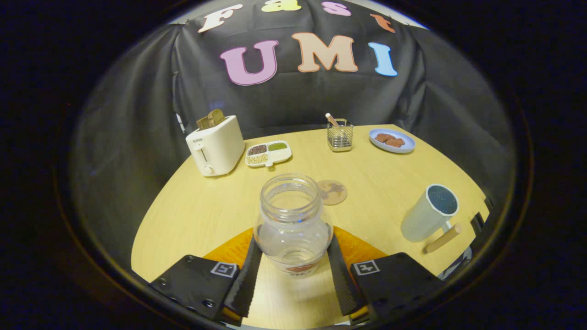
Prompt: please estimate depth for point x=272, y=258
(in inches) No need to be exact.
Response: Point x=272, y=258 sits about 4 inches away.

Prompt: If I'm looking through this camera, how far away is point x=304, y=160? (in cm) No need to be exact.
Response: Maybe 46 centimeters.

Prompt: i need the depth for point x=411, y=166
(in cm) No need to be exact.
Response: 39 centimeters, roughly.

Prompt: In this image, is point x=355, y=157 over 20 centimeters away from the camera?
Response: Yes

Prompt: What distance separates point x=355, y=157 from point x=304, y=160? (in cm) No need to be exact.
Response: Roughly 16 centimeters.

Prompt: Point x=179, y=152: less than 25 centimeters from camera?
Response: No

